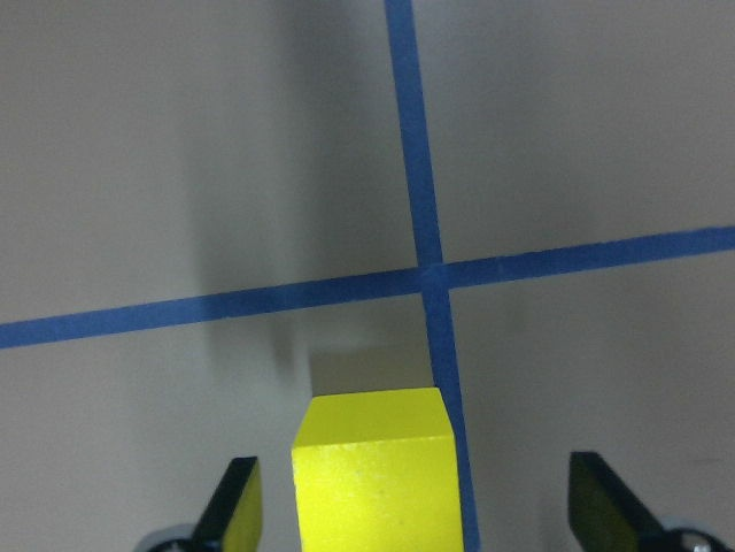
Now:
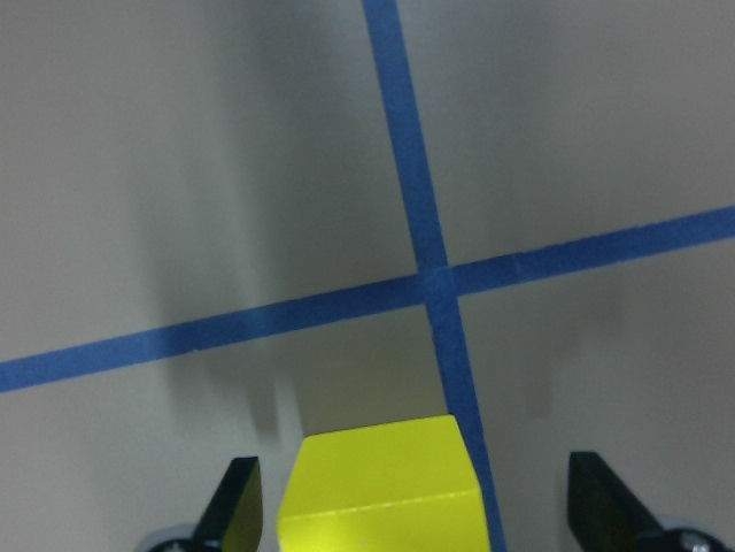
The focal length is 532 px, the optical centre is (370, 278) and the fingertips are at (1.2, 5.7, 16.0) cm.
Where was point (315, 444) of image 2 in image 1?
[322, 402]
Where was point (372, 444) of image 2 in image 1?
[370, 404]
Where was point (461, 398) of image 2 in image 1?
[446, 374]
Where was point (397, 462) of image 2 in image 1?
[390, 416]
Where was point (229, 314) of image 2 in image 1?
[260, 289]
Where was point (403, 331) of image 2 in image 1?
[401, 314]
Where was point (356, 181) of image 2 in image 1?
[371, 184]
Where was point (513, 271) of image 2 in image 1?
[497, 272]
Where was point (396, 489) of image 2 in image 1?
[388, 433]
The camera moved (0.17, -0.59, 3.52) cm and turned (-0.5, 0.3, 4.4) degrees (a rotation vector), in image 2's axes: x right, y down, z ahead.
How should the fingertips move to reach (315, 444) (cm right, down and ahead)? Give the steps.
In image 1: (322, 402)
Lens distortion: small
With the camera's turn undone = (322, 402) rotated by (0.5, -0.3, -4.4) degrees = (329, 401)
Disparity in y = 401 - 444 = -43 px
Pixels from centre = 401 - 278 = 123 px
Depth = (focal length × move down - pixels from centre × move ahead) / disparity = (532 × (-0.59) - 123 × 3.52) / (-43) = (-313.88 - 432.96) / (-43) = -746.84 / (-43) = 17.4 cm
Right of the camera = (x - centre x) × depth / focal length = (315 - 370) × 17.4 / 532 = -1.8 cm
Down from the camera = (y - centre y) × depth / focal length = (444 - 278) × 17.4 / 532 = 5.4 cm
Offset = (right, down, depth) - fingertips = (-1.8, 5.4, 17.4) - (1.2, 5.7, 16.0) = (-3.0, -0.3, 1.4) cm
Between the fingers? maybe
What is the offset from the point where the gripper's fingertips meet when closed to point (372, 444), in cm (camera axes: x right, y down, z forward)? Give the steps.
In image 1: (370, 404)
Lens distortion: small
With the camera's turn undone = (370, 404) rotated by (0.5, -0.3, -4.4) degrees = (377, 399)
Disparity in y = 399 - 444 = -45 px
Pixels from centre = 399 - 278 = 121 px
Depth = (focal length × move down - pixels from centre × move ahead) / disparity = (532 × (-0.59) - 121 × 3.52) / (-45) = (-313.88 - 425.92) / (-45) = -739.8 / (-45) = 16.4 cm
Right of the camera = (x - centre x) × depth / focal length = (372 - 370) × 16.4 / 532 = 0.1 cm
Down from the camera = (y - centre y) × depth / focal length = (444 - 278) × 16.4 / 532 = 5.1 cm
Offset = (right, down, depth) - fingertips = (0.1, 5.1, 16.4) - (1.2, 5.7, 16.0) = (-1.1, -0.6, 0.4) cm
Between the fingers? yes
